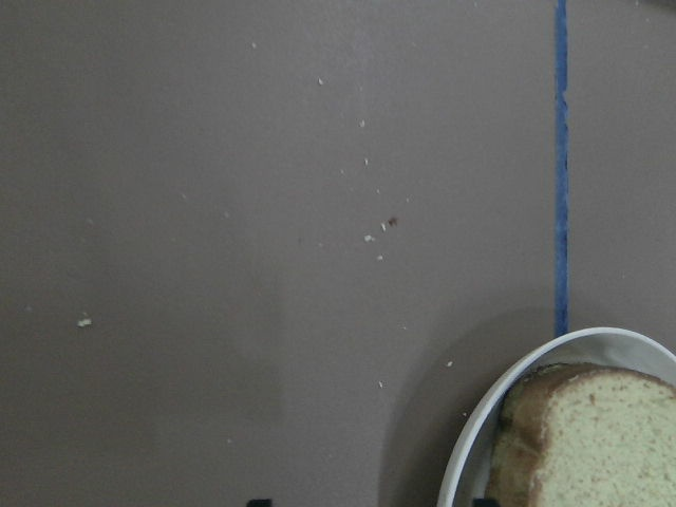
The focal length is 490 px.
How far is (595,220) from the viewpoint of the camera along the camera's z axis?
0.294 m

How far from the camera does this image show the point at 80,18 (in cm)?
19.6

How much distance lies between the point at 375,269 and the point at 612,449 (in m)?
0.130

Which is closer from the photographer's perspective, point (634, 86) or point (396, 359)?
point (396, 359)

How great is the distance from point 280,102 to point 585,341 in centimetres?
19.4

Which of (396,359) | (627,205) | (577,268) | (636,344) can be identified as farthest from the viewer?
(627,205)

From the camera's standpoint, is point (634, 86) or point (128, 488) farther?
point (634, 86)

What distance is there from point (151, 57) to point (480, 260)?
18.4 centimetres

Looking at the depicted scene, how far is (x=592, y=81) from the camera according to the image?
30.2 cm

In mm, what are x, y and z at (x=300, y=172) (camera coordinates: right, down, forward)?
(-17, -39, 226)

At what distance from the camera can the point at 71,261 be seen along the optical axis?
0.188 meters

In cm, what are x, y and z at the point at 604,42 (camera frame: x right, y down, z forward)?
(16.8, -13.5, 30.9)

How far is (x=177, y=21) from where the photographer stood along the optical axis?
0.210 meters

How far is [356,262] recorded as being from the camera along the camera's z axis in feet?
0.765

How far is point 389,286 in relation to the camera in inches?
9.40

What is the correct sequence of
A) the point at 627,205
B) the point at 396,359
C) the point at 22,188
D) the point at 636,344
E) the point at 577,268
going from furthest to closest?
the point at 627,205 > the point at 577,268 > the point at 636,344 > the point at 396,359 > the point at 22,188

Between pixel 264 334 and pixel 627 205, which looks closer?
pixel 264 334

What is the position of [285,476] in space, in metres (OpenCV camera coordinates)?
(-0.023, 0.096, 0.213)

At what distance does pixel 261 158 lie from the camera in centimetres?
22.0

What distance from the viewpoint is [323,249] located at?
0.227 metres

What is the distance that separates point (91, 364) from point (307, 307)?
9.0 centimetres

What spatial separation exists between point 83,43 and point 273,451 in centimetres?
18.5

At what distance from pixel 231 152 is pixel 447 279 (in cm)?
12.3
